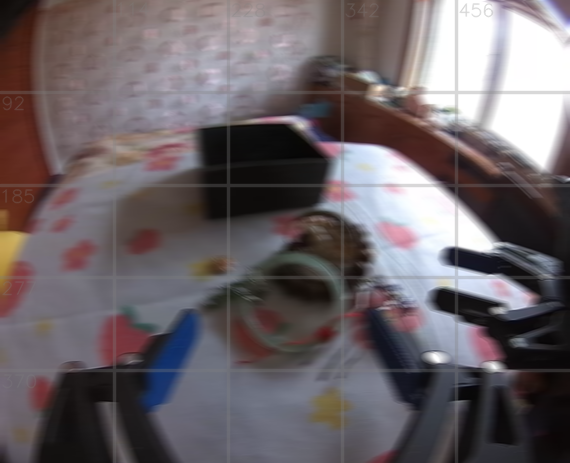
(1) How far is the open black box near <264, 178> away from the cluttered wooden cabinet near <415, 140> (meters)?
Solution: Roughly 1.41 m
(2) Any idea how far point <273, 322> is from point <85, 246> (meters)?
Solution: Roughly 0.20 m
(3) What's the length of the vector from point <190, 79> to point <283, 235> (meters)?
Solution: Roughly 1.96 m
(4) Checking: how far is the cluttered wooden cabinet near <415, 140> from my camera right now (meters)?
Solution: Roughly 1.22 m
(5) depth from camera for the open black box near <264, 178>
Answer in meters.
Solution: Roughly 0.21 m
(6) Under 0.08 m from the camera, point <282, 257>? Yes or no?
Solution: No
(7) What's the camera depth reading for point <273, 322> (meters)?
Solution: Roughly 0.15 m
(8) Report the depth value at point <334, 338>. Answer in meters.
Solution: Roughly 0.15 m
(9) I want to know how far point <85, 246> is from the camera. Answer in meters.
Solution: Roughly 0.17 m
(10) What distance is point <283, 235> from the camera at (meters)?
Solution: Roughly 0.22 m
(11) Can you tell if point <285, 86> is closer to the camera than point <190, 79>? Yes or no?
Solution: No
